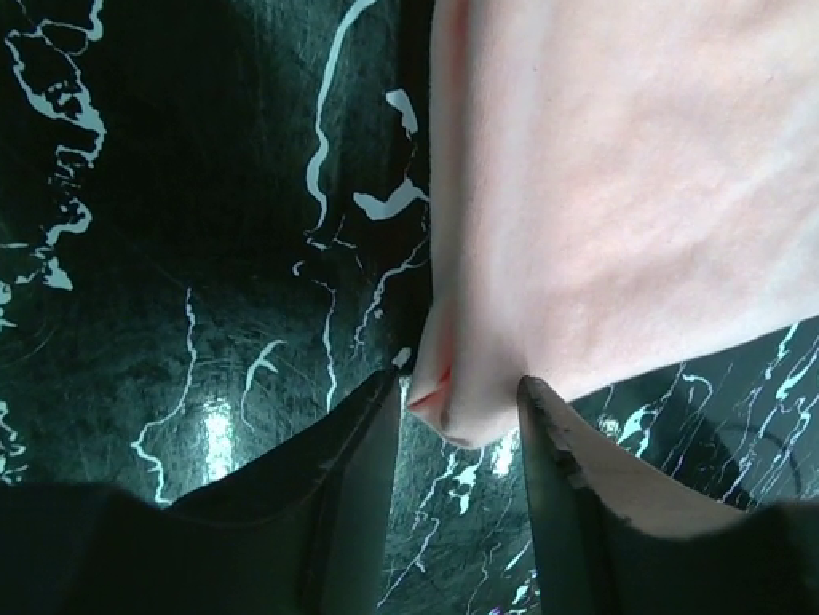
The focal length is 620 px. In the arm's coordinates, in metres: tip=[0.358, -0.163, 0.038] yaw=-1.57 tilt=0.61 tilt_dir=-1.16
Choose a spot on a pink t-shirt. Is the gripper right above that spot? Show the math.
Pink t-shirt: pixel (672, 160)
Spot straight below the gripper: (455, 386)
Offset right in the image ≈ 0.064 m
Offset up in the image ≈ 0.043 m
Image right, in the arm's axes = (cos(yaw), sin(yaw)) = (cos(-1.57), sin(-1.57)) = (0.001, -1.000)
Image up, in the arm's axes = (-sin(yaw), cos(yaw)) = (1.000, 0.001)
Move = offset right * image right + offset up * image up = 0.064 * (0.001, -1.000) + 0.043 * (1.000, 0.001) = (0.043, -0.064) m
Target = tip + move = (0.358, -0.163) + (0.043, -0.064) = (0.401, -0.227) m
Length of the move = sqrt(0.043^2 + (-0.064)^2) = 0.077 m
Lined up (within 0.02 m)? 0.077 >= 0.02, so no
